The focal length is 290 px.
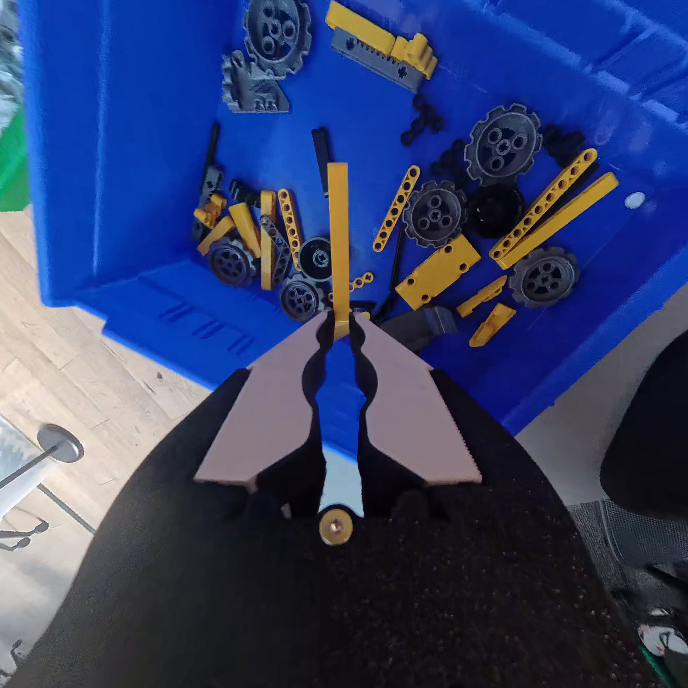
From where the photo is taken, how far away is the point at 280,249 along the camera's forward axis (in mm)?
217

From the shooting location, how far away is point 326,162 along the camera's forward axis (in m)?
0.186

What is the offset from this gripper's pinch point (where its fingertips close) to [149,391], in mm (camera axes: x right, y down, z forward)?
(-882, 230, 1156)

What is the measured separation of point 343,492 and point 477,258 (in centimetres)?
27.5

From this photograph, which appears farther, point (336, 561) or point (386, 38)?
point (386, 38)

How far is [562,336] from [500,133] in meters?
0.123

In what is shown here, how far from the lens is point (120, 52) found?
12.8cm

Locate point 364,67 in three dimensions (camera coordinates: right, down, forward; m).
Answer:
(0.012, -0.158, 0.165)

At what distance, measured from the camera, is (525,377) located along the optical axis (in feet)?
0.633

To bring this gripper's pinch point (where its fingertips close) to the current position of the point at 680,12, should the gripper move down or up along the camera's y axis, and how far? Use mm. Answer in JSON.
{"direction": "up", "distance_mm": 83}

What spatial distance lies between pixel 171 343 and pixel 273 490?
0.458ft

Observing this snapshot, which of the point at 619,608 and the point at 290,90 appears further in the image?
the point at 619,608

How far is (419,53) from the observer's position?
0.478 feet

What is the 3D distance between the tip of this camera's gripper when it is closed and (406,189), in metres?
0.100

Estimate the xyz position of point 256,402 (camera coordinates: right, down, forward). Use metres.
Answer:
(-0.025, 0.017, 0.083)

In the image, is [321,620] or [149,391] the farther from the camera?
[149,391]

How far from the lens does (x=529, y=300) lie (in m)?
0.191

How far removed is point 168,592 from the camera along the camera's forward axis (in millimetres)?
44

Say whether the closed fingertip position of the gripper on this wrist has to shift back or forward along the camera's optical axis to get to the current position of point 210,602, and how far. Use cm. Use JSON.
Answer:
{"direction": "back", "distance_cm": 11.0}

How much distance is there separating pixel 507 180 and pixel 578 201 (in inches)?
1.67

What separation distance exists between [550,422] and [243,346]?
0.257 meters

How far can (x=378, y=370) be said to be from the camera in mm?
96

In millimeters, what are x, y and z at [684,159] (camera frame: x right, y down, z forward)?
(159, -86, 134)

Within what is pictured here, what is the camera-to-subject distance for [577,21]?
0.101m

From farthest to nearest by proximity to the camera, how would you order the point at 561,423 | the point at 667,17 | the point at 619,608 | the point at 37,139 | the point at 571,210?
1. the point at 619,608
2. the point at 561,423
3. the point at 571,210
4. the point at 37,139
5. the point at 667,17

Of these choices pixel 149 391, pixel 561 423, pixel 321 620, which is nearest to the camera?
pixel 321 620

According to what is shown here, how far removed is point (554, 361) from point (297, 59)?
0.233 meters
